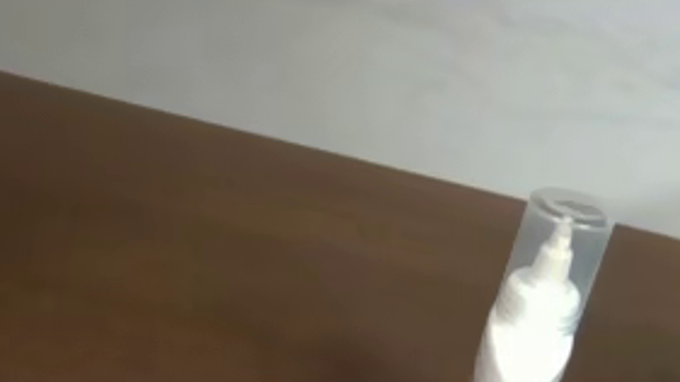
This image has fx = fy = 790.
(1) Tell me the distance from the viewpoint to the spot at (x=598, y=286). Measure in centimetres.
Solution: 51 centimetres.
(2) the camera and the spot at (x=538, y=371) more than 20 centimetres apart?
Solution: Yes.
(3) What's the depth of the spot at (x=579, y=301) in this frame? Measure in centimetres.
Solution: 25 centimetres.
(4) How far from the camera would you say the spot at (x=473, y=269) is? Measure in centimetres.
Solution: 50 centimetres.
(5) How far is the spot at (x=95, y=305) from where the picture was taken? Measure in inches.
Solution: 16 inches.
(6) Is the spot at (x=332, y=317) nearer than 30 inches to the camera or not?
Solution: Yes.
